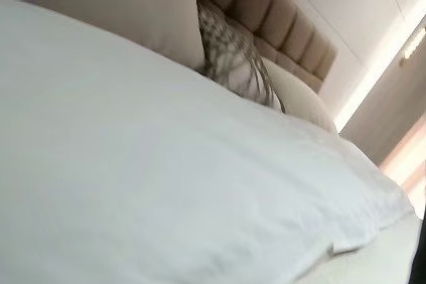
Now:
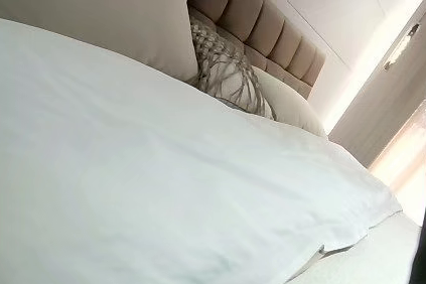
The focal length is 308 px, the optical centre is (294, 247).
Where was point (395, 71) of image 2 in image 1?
[409, 67]
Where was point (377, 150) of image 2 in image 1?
[388, 148]
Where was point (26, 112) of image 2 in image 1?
[10, 91]
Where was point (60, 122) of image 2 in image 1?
[48, 104]
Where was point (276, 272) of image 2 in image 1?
[280, 274]
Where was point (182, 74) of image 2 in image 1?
[189, 61]
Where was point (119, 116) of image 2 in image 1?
[114, 100]
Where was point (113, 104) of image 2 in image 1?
[109, 87]
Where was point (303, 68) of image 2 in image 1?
[314, 62]
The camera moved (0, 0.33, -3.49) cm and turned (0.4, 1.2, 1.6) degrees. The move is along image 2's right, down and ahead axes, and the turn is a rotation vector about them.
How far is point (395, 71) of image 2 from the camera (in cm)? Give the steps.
Match in image 1: (409, 67)
Lens distortion: small
With the camera's turn undone = (409, 67) rotated by (-0.4, -1.2, -1.6) degrees = (396, 68)
Parallax in y = 68 − 71 = -3 px, too small to triangulate
Depth by eye ≈ 225.7 cm
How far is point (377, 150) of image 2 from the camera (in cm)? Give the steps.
Match in image 1: (388, 148)
Lens distortion: small
With the camera's turn undone = (388, 148) rotated by (-0.4, -1.2, -1.6) degrees = (378, 148)
Parallax in y = 148 − 150 = -2 px, too small to triangulate
Depth by eye ≈ 266.1 cm
